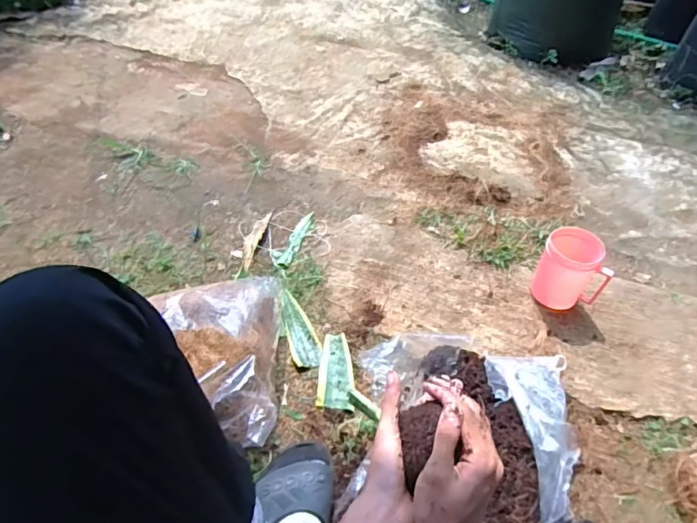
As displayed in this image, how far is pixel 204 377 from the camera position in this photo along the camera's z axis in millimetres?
675

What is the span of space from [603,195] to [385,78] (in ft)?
2.597

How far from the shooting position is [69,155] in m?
1.222

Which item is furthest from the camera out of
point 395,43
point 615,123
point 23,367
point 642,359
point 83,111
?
point 395,43

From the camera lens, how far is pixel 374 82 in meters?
1.561

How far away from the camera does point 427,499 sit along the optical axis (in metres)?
0.414

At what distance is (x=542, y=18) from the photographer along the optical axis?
65.57 inches

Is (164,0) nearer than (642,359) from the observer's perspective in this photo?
No

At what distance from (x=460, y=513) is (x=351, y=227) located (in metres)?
0.705

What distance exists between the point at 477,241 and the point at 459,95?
2.335ft

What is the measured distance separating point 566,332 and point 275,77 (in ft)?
3.970

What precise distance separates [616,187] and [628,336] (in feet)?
1.695

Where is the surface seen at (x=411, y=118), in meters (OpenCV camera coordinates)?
(0.188, -0.425, 1.397)

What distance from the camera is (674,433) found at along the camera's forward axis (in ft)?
2.500

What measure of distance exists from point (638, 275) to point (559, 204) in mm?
254

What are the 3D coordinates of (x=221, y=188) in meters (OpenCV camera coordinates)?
(-0.308, -0.177, 1.143)

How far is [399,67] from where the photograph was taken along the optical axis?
5.430ft

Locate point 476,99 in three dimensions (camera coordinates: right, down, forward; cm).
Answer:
(41.0, -51.8, 150.8)

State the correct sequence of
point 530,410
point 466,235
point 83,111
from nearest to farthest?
point 530,410 → point 466,235 → point 83,111

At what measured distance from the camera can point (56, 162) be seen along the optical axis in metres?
1.201

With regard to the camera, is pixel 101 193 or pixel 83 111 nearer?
pixel 101 193

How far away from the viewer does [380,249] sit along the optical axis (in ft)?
3.291

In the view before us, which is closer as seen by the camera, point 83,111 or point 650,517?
point 650,517
